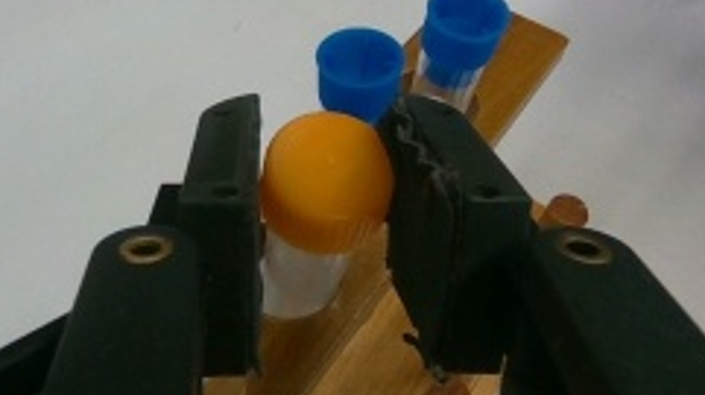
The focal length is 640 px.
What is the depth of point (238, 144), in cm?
8.9
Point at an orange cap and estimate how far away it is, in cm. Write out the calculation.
Pixel: (329, 179)
Opposite edges: (314, 248), (340, 116)
Apparent span = sqrt((340 - 314)^2 + (248 - 116)^2) = 135 px
Physical span: about 1.9 cm
Depth = focal length * physical span / apparent span = 640 * 1.9 / 135 = 9.0 cm
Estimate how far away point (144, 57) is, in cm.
29.4
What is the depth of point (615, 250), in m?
0.07
